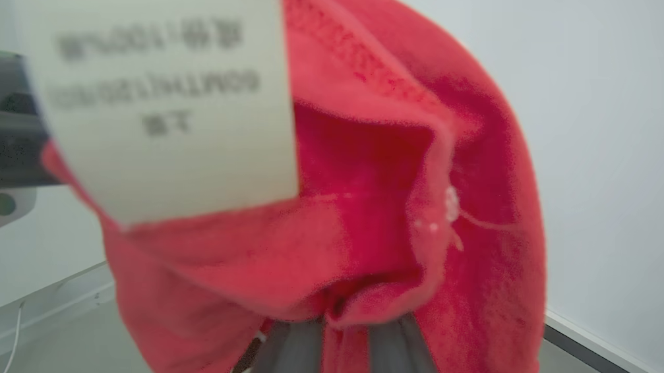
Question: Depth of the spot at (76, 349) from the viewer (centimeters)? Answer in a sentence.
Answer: It's roughly 54.9 centimetres from the lens.

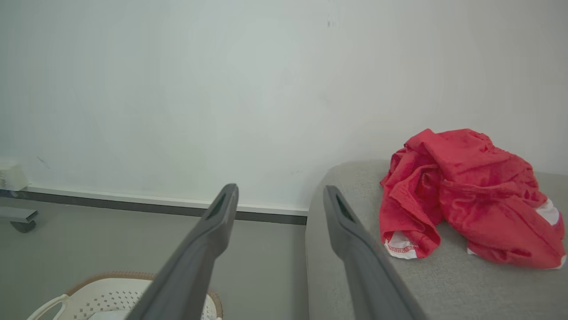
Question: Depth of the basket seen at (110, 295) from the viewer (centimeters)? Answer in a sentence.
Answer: It's roughly 42.0 centimetres from the lens.

